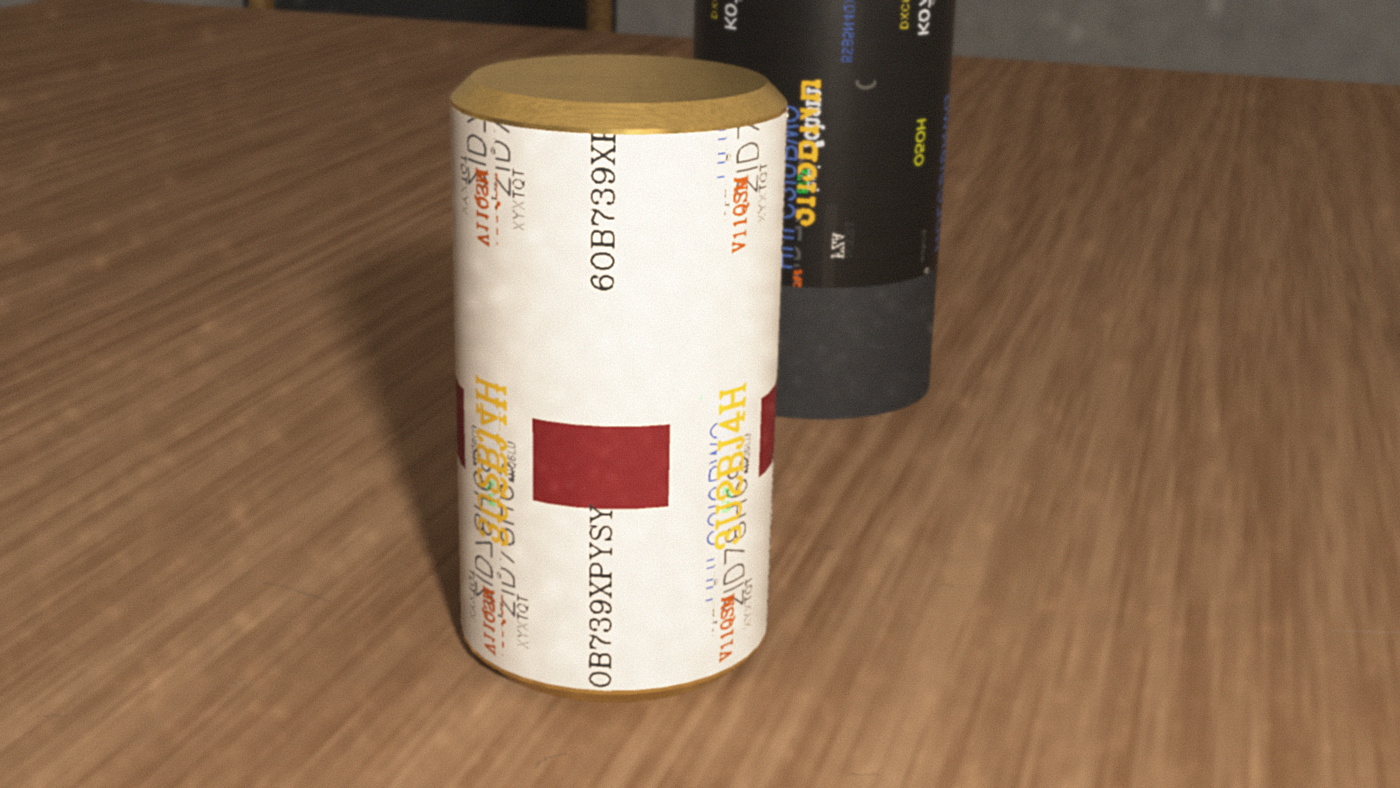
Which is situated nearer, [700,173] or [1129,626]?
[700,173]

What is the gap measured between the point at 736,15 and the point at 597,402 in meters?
0.19

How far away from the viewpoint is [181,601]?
15.92 inches

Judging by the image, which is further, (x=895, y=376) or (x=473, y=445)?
(x=895, y=376)

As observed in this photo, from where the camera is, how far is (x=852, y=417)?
0.53 metres

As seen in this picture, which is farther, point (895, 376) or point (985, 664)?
point (895, 376)

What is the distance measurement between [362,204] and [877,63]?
33.5 cm

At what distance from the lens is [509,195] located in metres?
0.33

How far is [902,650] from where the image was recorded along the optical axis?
390 millimetres

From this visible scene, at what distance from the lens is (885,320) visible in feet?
1.72

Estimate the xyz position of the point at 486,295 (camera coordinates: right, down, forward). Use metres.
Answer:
(-0.041, -0.019, 0.344)

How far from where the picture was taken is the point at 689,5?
12.031 feet

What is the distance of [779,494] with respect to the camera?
1.550 feet

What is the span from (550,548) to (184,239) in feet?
1.33

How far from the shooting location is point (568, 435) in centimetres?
34.3

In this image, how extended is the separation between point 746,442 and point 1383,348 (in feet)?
1.10

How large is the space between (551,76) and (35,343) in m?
0.30

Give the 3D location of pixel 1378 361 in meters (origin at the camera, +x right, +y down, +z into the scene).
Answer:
(0.224, -0.011, 0.594)

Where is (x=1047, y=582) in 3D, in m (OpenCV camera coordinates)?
(0.082, 0.044, 0.425)

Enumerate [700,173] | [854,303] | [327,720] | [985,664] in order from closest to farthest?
[700,173], [327,720], [985,664], [854,303]

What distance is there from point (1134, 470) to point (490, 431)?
0.21 meters

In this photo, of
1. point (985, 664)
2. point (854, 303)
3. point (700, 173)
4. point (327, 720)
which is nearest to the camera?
point (700, 173)

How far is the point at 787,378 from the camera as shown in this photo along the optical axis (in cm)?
52.5
